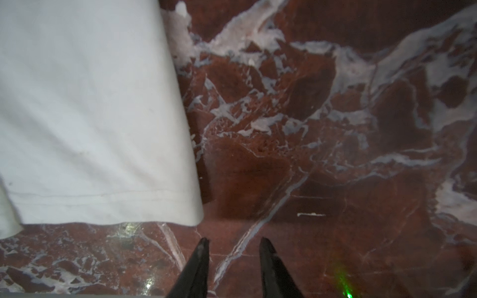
[request] How far past the fingertips, in the pointing direction, is the white cloth located at (97, 155)? Use centimeters.
[reply] 2.3 centimetres
[request] Q: lateral offset of the white cloth located at (97, 155) from the end effector's fingertips. Use centimeters.
[reply] left: 7.6 centimetres
[request] Is moving up or moving down in the wrist cam view what aims the gripper at the white cloth located at (97, 155)?
[reply] up
